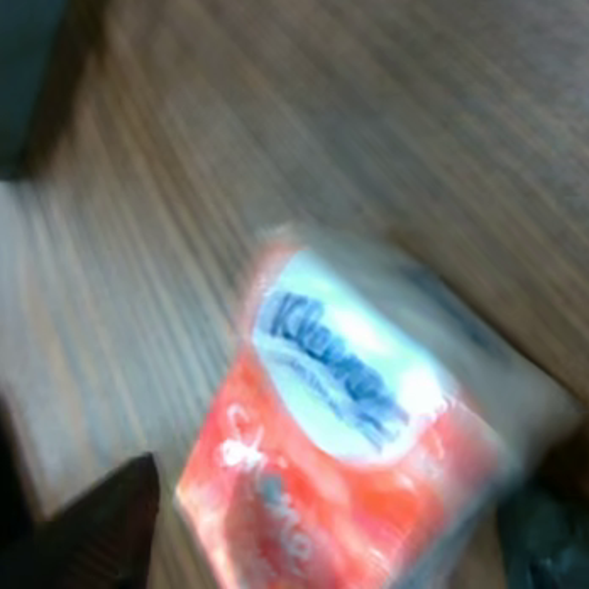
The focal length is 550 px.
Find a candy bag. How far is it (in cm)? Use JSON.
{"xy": [386, 413], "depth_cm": 8.3}
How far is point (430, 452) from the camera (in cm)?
7.9
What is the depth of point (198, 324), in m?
0.158
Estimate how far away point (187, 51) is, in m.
0.153
